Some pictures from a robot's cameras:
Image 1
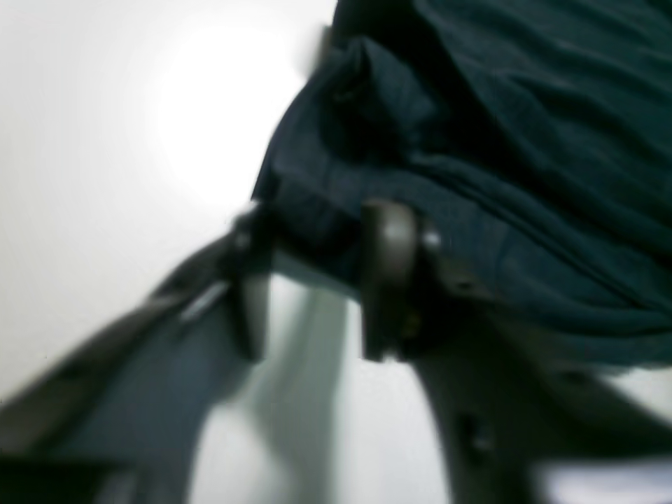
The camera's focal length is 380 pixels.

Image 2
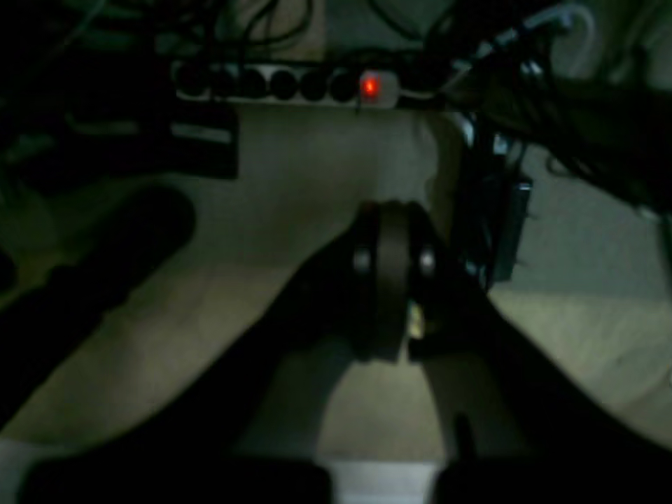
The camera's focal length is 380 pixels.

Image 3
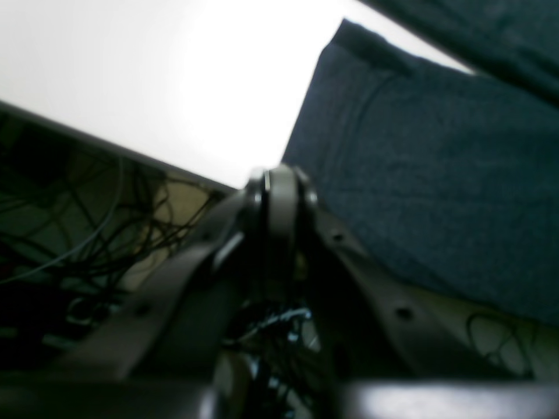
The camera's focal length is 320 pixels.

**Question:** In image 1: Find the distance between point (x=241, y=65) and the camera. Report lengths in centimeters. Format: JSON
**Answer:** {"result_cm": 13.0}

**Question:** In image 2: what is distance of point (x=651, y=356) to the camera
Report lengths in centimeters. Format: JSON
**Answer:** {"result_cm": 31.1}

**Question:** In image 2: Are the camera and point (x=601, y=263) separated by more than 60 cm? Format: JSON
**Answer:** {"result": false}

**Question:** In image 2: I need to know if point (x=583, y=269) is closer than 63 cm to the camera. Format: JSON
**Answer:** {"result": true}

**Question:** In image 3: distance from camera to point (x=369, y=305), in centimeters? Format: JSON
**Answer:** {"result_cm": 6.3}

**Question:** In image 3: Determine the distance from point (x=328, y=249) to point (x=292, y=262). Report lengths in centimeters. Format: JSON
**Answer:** {"result_cm": 2.3}

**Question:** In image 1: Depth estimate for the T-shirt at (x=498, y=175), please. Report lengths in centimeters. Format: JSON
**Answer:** {"result_cm": 17.9}

